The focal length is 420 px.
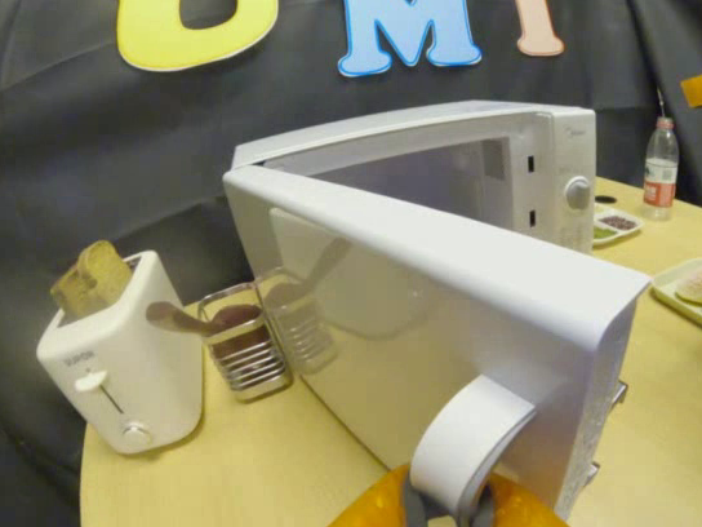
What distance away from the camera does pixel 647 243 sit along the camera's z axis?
585mm

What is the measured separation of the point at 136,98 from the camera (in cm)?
58.9

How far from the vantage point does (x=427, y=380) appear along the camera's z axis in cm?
16.0

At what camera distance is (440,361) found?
0.14m

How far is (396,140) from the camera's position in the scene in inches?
15.20

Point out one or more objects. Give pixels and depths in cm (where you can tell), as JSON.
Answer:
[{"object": "wire utensil rack", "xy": [249, 341]}, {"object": "white microwave", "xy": [527, 163], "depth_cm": 46.7}, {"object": "white toaster", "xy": [120, 368], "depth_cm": 34.6}]

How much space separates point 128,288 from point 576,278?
43.3cm

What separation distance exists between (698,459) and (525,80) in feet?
3.29

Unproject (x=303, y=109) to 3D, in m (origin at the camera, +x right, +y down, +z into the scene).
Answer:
(-0.103, -0.332, 0.740)

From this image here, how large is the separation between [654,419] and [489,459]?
33.3cm

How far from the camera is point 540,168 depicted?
467 millimetres

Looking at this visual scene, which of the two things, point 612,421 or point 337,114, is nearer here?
point 612,421

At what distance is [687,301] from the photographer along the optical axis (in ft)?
1.36

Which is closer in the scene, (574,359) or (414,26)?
(574,359)

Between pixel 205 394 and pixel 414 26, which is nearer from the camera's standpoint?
pixel 205 394

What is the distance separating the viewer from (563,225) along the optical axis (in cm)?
49.6

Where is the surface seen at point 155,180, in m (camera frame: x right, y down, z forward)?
(-0.347, -0.166, 0.650)

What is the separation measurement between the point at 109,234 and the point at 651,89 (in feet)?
4.89
